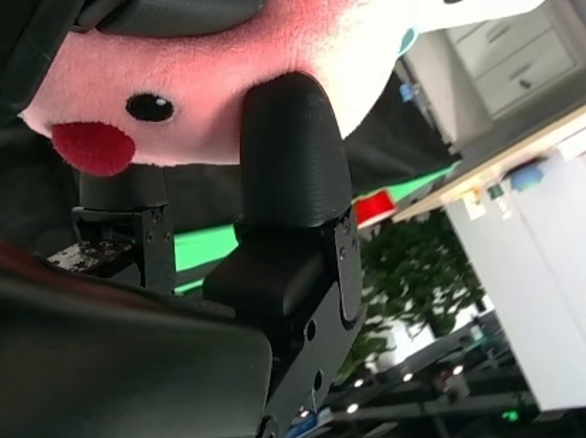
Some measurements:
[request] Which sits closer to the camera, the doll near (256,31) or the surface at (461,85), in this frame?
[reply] the doll near (256,31)
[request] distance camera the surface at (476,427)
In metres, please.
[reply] 3.60 meters
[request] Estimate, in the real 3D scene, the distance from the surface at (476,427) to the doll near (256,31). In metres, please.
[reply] 3.92 meters
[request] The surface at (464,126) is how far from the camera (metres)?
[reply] 2.27 meters
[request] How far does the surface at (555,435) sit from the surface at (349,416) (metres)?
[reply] 1.52 meters
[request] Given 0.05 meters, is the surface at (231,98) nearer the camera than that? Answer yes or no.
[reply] no
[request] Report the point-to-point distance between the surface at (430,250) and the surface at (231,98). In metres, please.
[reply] 5.19 meters
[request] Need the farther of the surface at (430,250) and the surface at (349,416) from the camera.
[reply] the surface at (430,250)
